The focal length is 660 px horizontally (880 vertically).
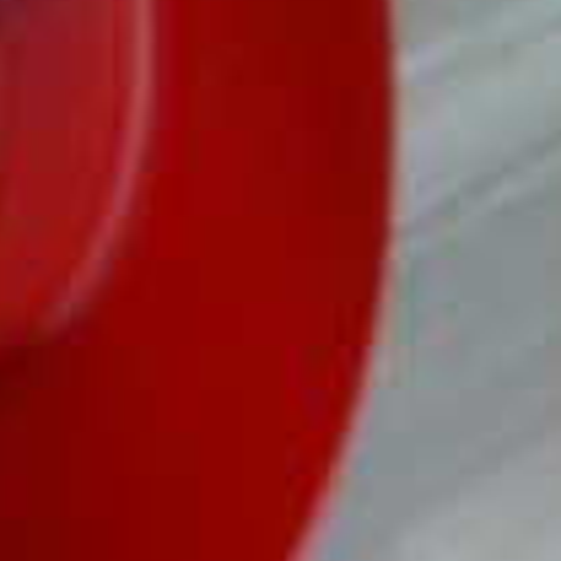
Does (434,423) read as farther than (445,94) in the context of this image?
Yes

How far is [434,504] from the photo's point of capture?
0.176 metres

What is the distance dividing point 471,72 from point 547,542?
14.3 cm

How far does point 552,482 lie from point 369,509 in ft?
0.215

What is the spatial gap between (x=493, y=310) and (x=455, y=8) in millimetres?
60

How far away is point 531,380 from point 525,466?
0.026m

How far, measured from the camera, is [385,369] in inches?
5.80

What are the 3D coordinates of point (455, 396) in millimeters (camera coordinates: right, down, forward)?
(42, 21, 160)

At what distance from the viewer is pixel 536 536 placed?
0.688ft

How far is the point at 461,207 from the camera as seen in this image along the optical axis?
133 mm

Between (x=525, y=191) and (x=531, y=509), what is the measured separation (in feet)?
0.306

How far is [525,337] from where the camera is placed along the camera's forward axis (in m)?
0.161

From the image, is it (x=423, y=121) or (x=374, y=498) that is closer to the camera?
(x=423, y=121)

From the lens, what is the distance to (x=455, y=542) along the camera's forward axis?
0.624 feet

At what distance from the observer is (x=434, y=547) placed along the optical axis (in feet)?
0.611

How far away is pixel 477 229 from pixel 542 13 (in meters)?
0.034

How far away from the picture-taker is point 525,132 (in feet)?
0.425

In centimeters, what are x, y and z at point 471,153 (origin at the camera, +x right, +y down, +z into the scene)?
(3.6, -1.8, 12.7)

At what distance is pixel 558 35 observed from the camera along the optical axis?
12.0cm

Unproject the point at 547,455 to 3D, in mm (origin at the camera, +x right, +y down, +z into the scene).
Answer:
(75, 37, 188)
